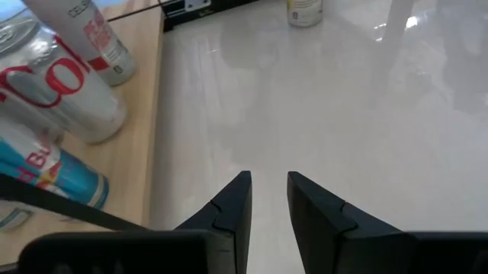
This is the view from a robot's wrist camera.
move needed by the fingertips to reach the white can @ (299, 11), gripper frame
Right 6.9 cm, up 11.0 cm, forward 32.1 cm
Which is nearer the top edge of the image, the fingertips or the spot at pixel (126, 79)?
The spot at pixel (126, 79)
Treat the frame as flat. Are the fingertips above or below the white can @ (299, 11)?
Below
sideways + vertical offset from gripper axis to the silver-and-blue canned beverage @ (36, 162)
Left 16.1 cm, down 2.0 cm
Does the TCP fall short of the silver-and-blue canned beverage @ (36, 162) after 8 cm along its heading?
Nope
